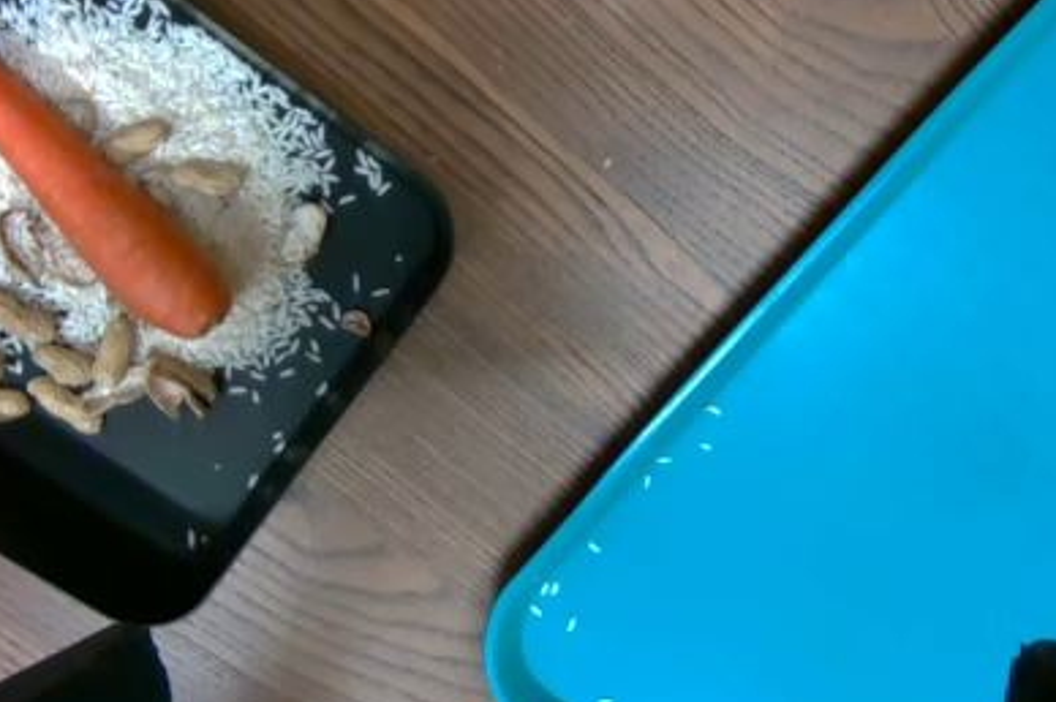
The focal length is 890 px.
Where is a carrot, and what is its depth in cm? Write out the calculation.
Position in the image: (55, 175)
Edges: (31, 194), (91, 139)
Apparent span = √((91 - 31)² + (194 - 139)²) = 81 px
True span ≈ 2.5 cm
Depth = focal length × true span / apparent span = 890 × 2.5 / 81 = 27.5 cm
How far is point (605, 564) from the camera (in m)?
0.349
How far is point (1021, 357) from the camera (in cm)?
34.6
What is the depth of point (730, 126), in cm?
32.0
